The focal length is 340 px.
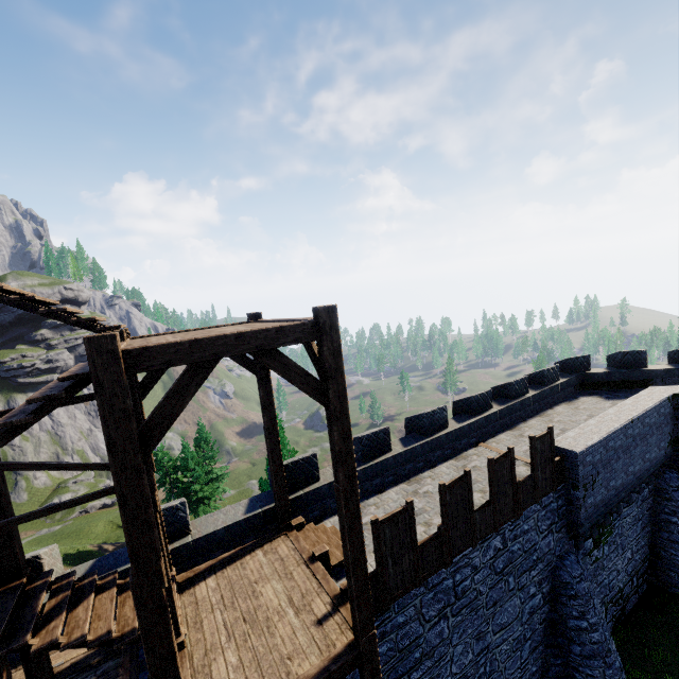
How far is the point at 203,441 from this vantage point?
44219 millimetres

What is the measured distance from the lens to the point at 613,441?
1219 centimetres

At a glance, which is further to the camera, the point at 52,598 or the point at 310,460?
the point at 310,460

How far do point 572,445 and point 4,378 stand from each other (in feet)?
293

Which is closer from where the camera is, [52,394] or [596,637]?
[52,394]

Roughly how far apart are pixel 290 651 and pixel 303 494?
447cm

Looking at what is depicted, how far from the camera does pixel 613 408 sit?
13.9m

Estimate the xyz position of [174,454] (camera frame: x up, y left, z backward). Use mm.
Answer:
(-26850, 38480, -79188)

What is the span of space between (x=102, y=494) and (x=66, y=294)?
88.1 metres

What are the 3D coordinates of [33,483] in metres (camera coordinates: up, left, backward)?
(-25.12, 53.47, -59.31)

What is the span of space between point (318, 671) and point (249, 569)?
308cm

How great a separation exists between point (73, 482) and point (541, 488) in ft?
253

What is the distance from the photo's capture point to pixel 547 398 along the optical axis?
17484 millimetres

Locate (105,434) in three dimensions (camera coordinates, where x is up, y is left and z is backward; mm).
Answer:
(-1093, 2692, -3906)

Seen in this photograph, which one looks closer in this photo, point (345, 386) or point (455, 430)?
point (345, 386)

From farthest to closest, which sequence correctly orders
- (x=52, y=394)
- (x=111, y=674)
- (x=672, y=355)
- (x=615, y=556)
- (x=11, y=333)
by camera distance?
1. (x=11, y=333)
2. (x=672, y=355)
3. (x=615, y=556)
4. (x=111, y=674)
5. (x=52, y=394)

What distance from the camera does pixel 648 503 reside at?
15250mm

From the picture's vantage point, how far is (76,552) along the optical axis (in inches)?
1417

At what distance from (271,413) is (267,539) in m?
3.38

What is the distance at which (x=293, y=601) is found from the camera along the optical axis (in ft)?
23.5

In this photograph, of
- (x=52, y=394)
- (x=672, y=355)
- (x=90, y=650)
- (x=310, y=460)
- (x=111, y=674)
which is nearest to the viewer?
(x=52, y=394)

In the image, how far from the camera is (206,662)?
609 cm

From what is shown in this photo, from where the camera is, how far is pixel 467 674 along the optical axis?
30.6 feet
